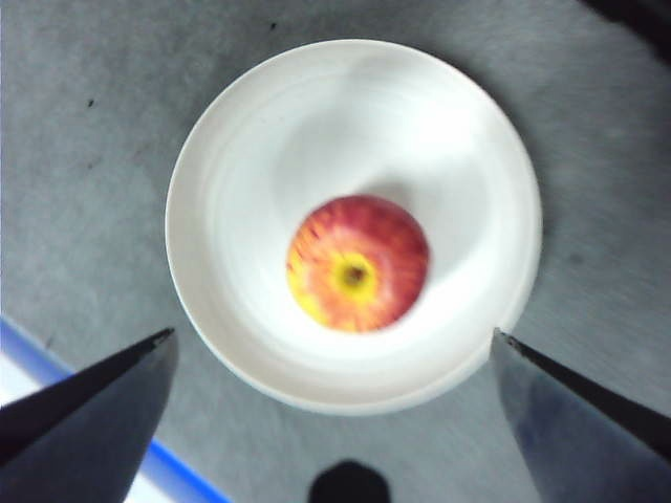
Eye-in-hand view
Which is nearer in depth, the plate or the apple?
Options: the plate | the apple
the apple
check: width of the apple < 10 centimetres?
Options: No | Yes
Yes
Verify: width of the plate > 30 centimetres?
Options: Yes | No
No
